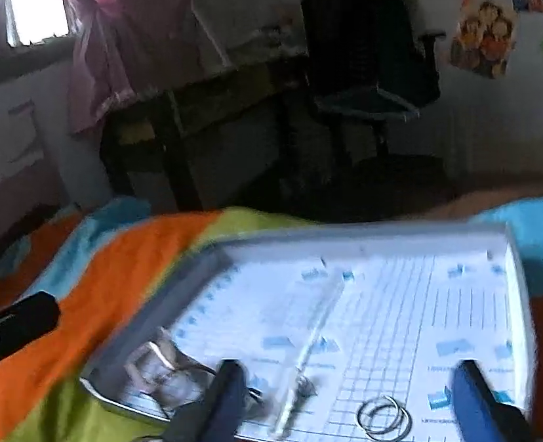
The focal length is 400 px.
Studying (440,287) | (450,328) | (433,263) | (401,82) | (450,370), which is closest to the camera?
(450,370)

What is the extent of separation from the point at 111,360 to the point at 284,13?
2.018 metres

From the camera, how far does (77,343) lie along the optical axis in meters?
0.413

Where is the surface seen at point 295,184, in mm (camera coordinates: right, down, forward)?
(125, -193, 2154)

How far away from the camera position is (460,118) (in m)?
1.746

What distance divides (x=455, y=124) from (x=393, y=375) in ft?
5.943

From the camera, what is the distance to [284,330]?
343mm

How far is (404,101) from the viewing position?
4.367 feet

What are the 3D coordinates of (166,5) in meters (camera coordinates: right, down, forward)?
(-0.450, -0.856, 1.412)

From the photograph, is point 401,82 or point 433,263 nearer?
point 433,263

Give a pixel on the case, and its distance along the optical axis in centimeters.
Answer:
(159, 370), 30.5 centimeters

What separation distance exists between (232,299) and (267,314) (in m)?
0.058

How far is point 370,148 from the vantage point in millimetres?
2048

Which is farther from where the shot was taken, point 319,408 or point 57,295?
point 57,295

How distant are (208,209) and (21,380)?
1.467 metres

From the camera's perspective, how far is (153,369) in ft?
1.028

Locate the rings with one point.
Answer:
(384, 419)

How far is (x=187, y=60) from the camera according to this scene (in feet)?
5.135

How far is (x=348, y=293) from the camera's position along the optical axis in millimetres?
362
